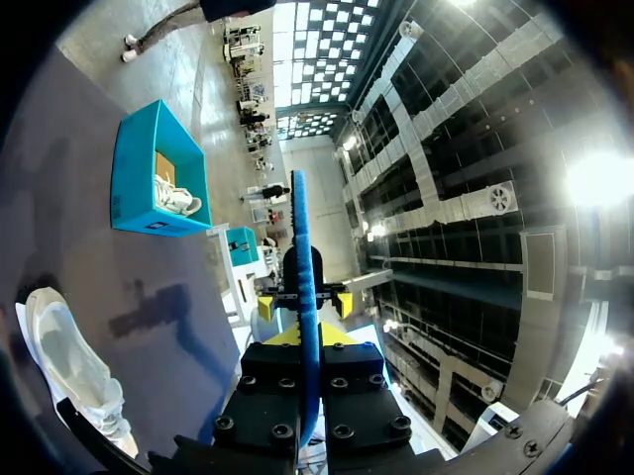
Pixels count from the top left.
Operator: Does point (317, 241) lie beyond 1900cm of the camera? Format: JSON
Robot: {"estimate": false}
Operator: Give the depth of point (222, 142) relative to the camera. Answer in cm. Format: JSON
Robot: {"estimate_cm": 454.9}
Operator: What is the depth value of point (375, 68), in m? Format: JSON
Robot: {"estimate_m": 5.896}
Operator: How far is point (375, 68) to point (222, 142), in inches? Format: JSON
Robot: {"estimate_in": 259.4}
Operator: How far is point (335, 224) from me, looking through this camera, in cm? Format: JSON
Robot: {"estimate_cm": 881.7}
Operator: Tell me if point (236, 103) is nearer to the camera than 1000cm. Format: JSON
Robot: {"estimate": true}
